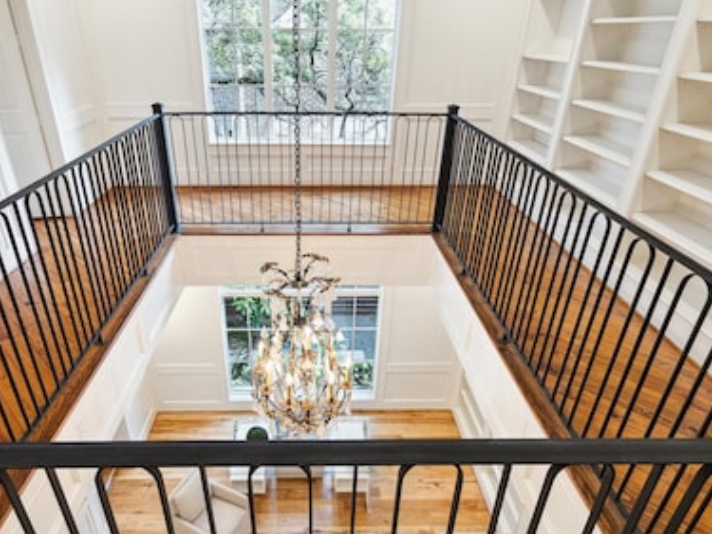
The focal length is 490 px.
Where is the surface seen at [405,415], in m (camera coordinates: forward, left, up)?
(6.42, -0.59, -1.94)

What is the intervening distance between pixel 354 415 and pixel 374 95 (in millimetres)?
3883

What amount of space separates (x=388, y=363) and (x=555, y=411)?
13.0ft

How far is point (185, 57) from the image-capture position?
4.84 metres

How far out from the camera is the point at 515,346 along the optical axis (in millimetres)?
2791

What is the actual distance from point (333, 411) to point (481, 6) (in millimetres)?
4266

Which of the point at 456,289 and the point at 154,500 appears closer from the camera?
the point at 456,289

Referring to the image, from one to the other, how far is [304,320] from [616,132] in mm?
2932

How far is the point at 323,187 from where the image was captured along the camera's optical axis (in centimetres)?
552

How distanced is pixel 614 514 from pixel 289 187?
4448 millimetres

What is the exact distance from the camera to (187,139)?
5.29m

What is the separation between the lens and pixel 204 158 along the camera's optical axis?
5.36 metres

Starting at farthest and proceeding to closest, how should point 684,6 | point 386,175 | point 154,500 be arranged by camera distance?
point 386,175 → point 154,500 → point 684,6

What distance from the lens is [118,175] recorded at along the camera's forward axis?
9.62 ft

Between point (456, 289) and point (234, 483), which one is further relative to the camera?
point (234, 483)

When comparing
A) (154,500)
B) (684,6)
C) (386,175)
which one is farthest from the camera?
(386,175)

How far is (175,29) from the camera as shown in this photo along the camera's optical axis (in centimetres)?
473

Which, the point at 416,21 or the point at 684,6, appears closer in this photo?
the point at 684,6

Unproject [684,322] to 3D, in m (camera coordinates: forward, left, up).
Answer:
(3.03, -1.87, -0.32)

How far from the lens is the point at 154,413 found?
6019mm

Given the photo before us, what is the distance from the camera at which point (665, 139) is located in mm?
3214

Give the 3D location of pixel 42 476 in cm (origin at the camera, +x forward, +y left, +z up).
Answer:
(196, 136, -90)

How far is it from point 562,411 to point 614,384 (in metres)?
0.50
